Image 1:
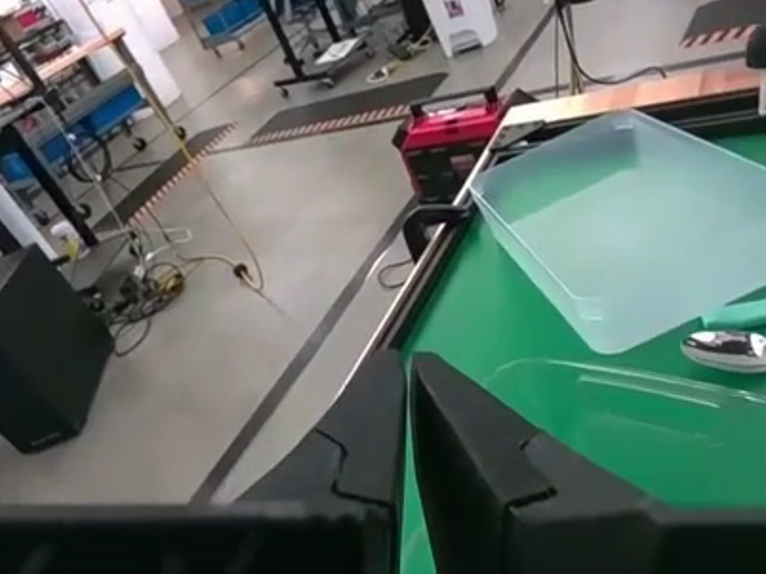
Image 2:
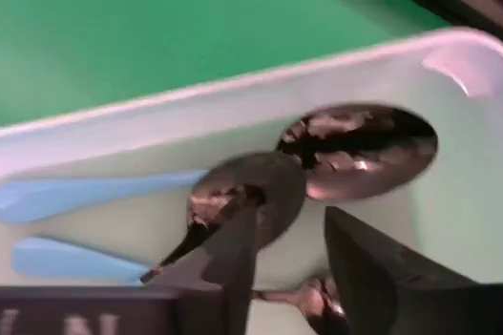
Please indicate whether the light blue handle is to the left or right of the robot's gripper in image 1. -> Right
